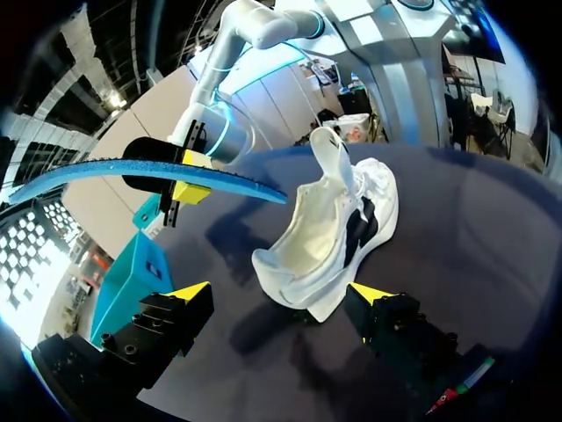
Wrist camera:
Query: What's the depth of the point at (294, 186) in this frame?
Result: 48.2 cm
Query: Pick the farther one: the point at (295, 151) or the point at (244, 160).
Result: The point at (244, 160)
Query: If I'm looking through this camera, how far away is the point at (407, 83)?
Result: 40.2 cm
